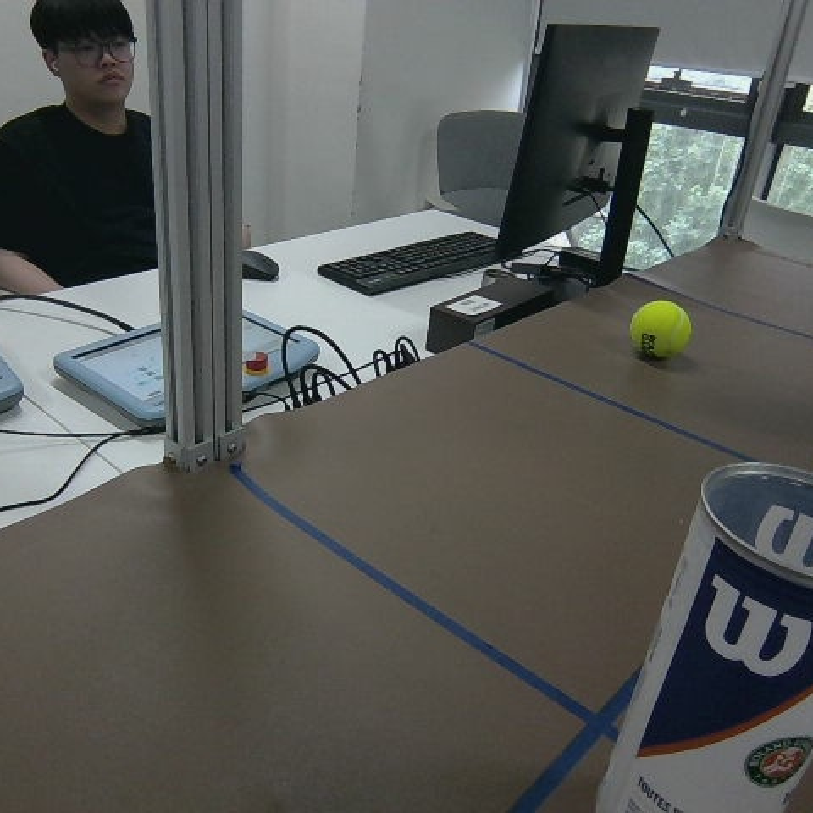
<question>How much jaw opening does the ball at (659, 322) require, in inches? Number only.</question>
<answer>2.7</answer>
<question>what is distance of the ball at (659, 322) to the camera
In inches, please. Number only.</question>
<answer>36.6</answer>
